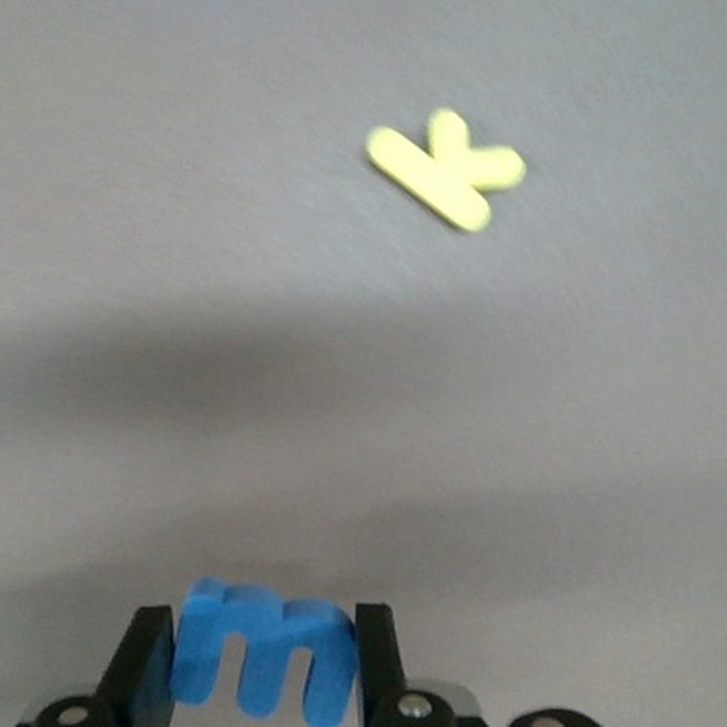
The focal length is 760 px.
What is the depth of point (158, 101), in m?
0.186
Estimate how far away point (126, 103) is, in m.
0.186
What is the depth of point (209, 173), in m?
0.188
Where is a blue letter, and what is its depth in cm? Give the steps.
Pixel: (262, 649)
Opposite edges: (253, 718), (278, 594)
Apparent size = √((278 − 253)² + (718 − 594)²) = 126 px
True size ≈ 2.6 cm
Distance = focal length × true size / apparent size = 760 × 2.6 / 126 = 15.7 cm
